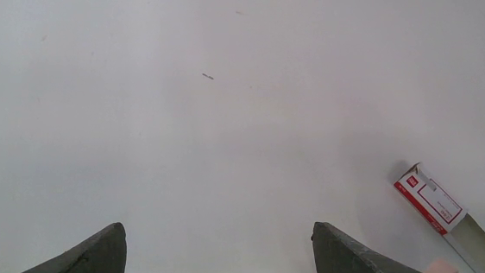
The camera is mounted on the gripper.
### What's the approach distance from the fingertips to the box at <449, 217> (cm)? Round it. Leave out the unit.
12

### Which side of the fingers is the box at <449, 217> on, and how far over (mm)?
right by 221

